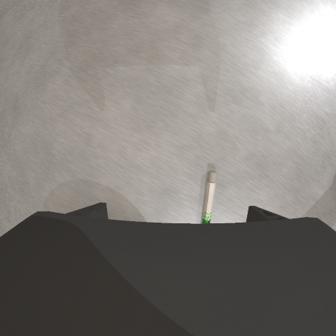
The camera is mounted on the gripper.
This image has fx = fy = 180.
In this image, is point [110, 102] over 36cm away from the camera? Format: JSON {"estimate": false}
the depth at the pencil at [209, 197]? Report lengths in cm. Format: JSON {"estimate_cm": 19.1}
Let me know the depth of point [129, 150]. Report lengths in cm. Format: JSON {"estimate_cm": 19.9}
Estimate depth: point [295, 167]. Report lengths in cm. Format: JSON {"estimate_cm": 18.7}
Length of the straight line joining point [295, 167] and the pencil at [209, 197]? Report lengths in cm. Format: JSON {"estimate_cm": 11.4}
Where along the depth axis is point [221, 86], counting from the camera? Report lengths in cm. Format: JSON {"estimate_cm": 18.0}
